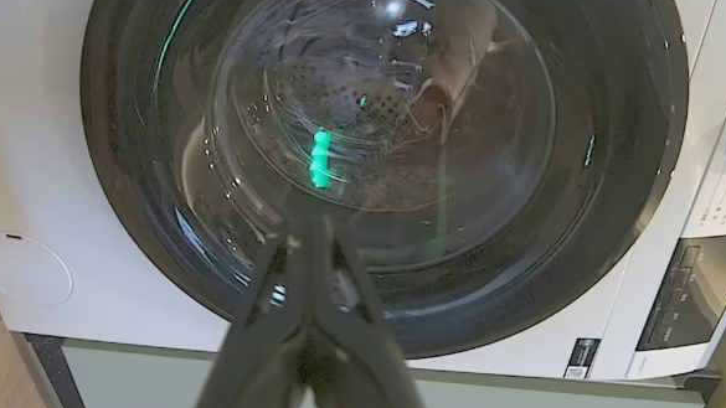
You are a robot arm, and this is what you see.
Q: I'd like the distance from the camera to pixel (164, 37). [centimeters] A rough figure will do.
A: 45 cm
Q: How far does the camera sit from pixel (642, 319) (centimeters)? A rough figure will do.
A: 63 cm
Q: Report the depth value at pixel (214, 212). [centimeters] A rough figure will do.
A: 55 cm
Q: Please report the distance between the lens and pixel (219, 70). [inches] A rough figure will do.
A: 19 in
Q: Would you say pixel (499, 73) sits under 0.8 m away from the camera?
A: yes
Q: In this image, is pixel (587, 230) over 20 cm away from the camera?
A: yes
